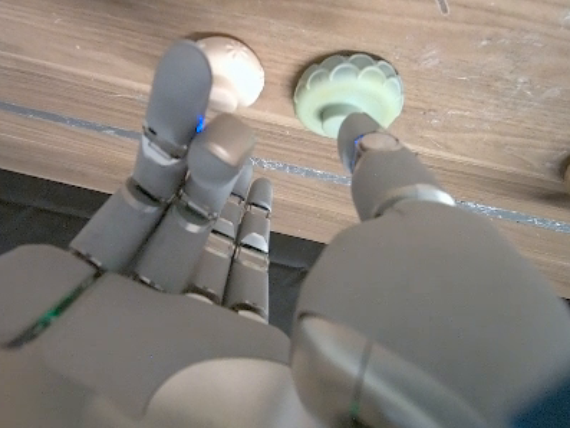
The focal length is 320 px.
From the lens, the spot at pixel 86,20 is about 18 cm away.
The Euclidean distance from the spot at pixel 391,91 to the spot at pixel 98,85 measures 21 cm.
The depth at the spot at pixel 25,216 is 48 cm.
